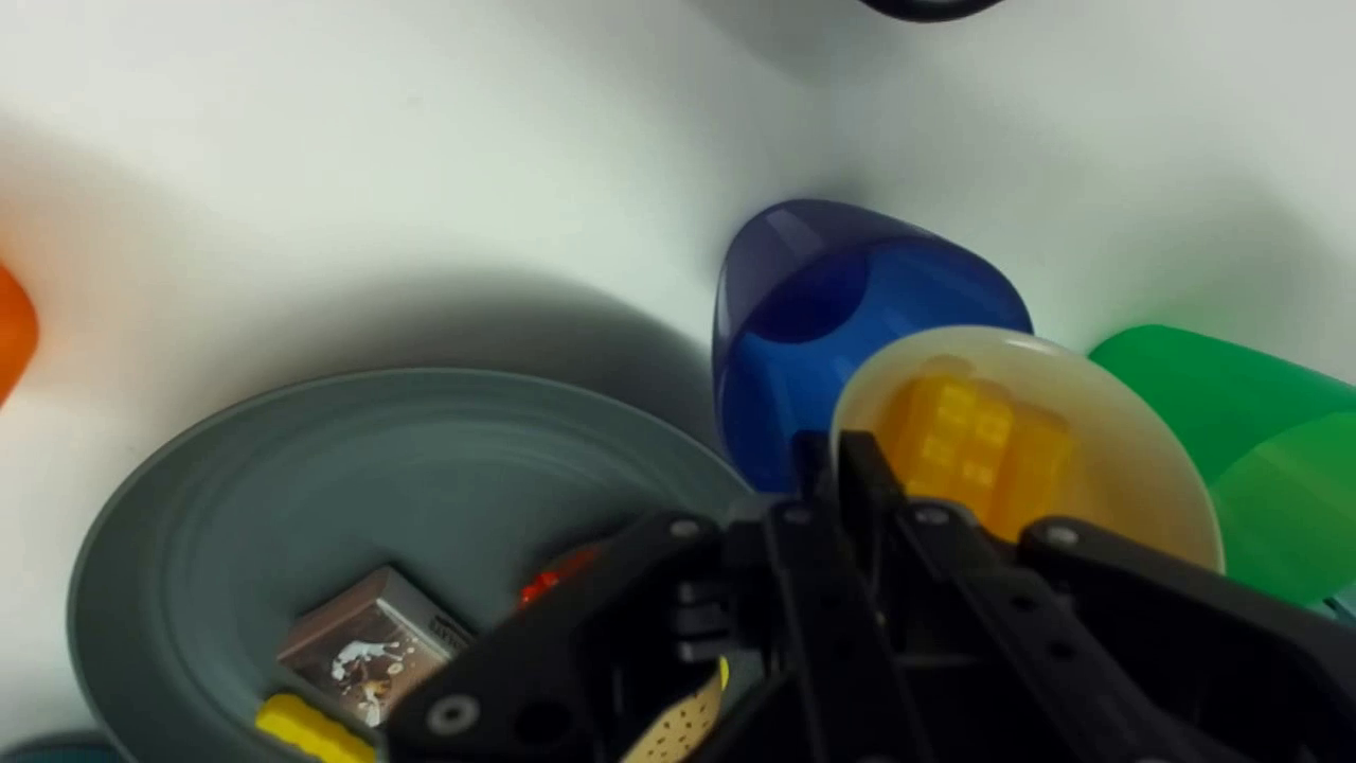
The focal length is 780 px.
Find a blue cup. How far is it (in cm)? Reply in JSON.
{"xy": [826, 319], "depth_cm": 24.7}
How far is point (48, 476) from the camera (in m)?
0.264
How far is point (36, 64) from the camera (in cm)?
20.4
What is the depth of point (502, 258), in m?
0.243
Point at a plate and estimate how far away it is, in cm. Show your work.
Location: (424, 455)
Edges: (81, 687), (595, 395)
Size in the image = √((595 − 81)² + (687 − 395)²) = 591 px
Physical size ≈ 19.5 cm
Distance from the camera = focal length × physical size / size in the image = 780 × 19.5 / 591 = 25.7 cm
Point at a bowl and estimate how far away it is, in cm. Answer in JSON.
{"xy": [1139, 488], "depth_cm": 17.4}
